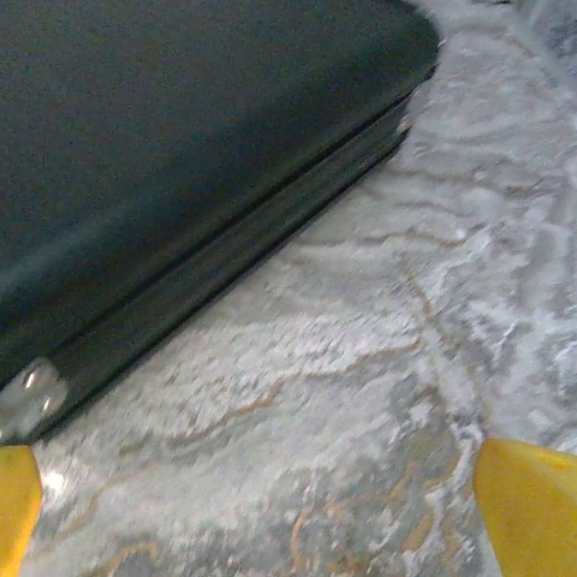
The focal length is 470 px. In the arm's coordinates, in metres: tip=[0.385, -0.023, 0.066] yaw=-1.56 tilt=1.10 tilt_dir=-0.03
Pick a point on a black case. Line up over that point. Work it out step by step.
Black case: at (107, 180)
Spot straight below the gripper: (245, 517)
Gap right in the image ~ -0.035 m
Gap up in the image ~ 0.056 m
Image right, in the arm's axes = (cos(yaw), sin(yaw)) = (cos(-1.56), sin(-1.56)) = (0.011, -1.000)
Image up, in the arm's axes = (-sin(yaw), cos(yaw)) = (1.000, 0.011)
Move = gap right * image right + gap up * image up = -0.035 * (0.011, -1.000) + 0.056 * (1.000, 0.011) = (0.056, 0.036) m
Goal = tip + move = (0.385, -0.023) + (0.056, 0.036) = (0.441, 0.013) m
Length of the move = sqrt(0.056**2 + 0.036**2) = 0.067 m
Lined up to begin with (within 0.02 m)? 0.067 >= 0.02, so no
